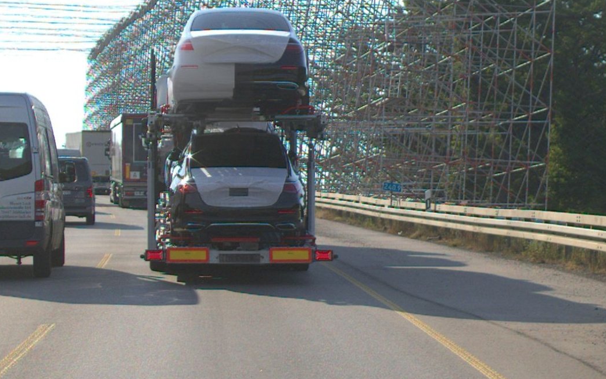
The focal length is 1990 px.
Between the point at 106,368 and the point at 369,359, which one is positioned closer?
the point at 106,368

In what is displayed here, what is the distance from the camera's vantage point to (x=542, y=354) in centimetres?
1696

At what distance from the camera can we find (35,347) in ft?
55.5

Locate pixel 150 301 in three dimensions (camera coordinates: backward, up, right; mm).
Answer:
(-23193, -1302, -1774)

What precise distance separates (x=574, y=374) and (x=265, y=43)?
1159cm

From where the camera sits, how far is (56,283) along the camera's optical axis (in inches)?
1037

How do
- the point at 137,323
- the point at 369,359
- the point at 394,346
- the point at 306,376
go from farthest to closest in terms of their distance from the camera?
the point at 137,323, the point at 394,346, the point at 369,359, the point at 306,376

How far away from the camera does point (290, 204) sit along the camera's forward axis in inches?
1033

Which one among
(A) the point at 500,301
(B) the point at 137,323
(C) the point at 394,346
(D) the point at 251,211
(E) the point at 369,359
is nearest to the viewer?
(E) the point at 369,359

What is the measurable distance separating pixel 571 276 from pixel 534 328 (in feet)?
31.1

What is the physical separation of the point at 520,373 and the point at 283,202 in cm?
1112

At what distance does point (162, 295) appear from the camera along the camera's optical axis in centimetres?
2432

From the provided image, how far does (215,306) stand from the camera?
2226cm

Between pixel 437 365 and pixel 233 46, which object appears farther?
pixel 233 46

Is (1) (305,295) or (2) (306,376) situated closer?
(2) (306,376)

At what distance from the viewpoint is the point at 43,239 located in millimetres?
26811

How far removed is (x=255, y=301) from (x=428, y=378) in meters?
8.32

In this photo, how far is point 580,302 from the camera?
933 inches

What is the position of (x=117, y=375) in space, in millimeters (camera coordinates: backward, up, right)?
(-14930, -1387, -1392)

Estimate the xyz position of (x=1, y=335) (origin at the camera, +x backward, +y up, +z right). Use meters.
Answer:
(-18.27, -1.33, -2.78)

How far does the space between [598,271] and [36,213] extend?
30.0 feet

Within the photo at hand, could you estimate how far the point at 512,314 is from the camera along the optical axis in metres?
21.6

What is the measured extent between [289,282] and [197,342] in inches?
354
